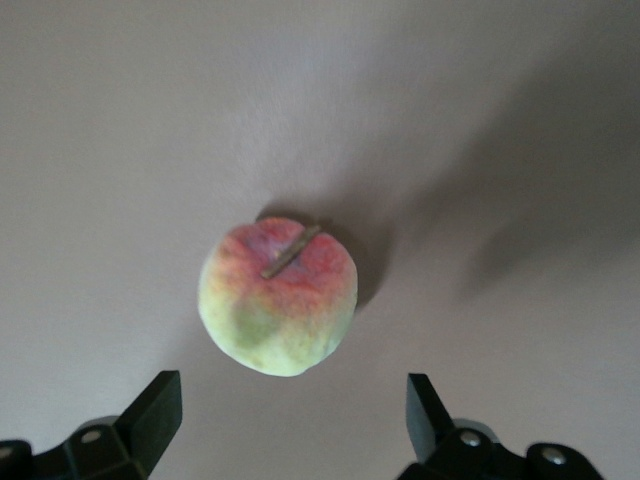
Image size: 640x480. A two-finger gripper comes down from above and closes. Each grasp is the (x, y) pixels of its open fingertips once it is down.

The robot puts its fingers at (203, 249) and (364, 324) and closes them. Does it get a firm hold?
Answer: Yes

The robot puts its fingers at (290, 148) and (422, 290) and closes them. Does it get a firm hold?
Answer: No

